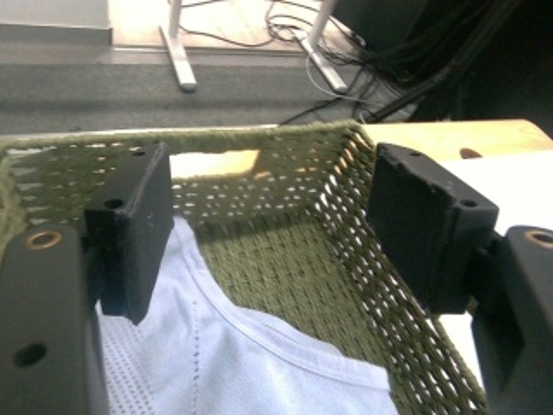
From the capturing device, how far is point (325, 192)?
355 mm

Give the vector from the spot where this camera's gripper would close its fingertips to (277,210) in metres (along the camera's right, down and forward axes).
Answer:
(-0.001, 0.001, 0.245)

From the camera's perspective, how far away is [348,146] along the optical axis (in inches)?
12.45

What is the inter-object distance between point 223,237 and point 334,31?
2251mm

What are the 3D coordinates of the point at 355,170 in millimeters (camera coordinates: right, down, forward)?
(64, -31, 317)

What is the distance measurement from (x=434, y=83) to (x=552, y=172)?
1.120 metres

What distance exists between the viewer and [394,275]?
0.976ft

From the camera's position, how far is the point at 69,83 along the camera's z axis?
1301mm

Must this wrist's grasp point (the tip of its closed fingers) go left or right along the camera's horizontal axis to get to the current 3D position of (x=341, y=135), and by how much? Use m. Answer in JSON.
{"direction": "right", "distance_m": 0.051}

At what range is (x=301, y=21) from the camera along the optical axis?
2.201m

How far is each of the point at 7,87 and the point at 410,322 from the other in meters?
1.449

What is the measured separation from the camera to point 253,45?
6.181 ft

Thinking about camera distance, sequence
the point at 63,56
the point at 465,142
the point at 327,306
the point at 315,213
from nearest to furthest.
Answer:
the point at 327,306, the point at 315,213, the point at 465,142, the point at 63,56

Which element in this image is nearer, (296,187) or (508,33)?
(296,187)

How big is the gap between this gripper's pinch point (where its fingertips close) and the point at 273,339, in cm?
17.6

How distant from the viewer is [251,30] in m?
1.976

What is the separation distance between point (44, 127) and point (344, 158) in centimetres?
118.1

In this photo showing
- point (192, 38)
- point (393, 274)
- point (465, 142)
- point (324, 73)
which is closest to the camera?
point (393, 274)

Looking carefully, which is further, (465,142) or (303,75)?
(303,75)

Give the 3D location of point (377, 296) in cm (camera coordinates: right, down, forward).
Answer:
(8.3, 7.4, 31.8)

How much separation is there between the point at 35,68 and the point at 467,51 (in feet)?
5.307

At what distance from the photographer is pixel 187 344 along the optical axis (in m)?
0.243

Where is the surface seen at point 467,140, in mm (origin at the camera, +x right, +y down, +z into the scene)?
(314, -110, 644)

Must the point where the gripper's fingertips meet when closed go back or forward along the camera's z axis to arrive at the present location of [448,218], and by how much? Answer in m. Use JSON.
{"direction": "back", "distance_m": 0.030}

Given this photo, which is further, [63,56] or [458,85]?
[458,85]

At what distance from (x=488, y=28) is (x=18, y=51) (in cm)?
172.4

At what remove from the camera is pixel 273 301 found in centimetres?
31.3
